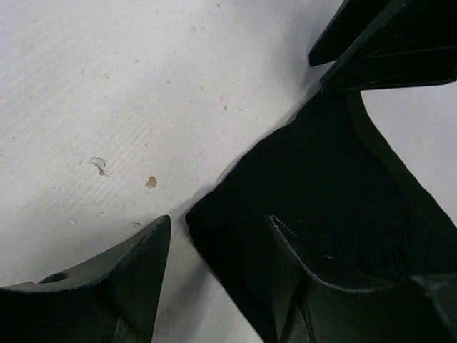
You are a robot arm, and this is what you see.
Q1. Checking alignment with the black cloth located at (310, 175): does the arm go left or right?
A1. Right

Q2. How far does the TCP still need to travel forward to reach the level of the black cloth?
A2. 5.8 cm

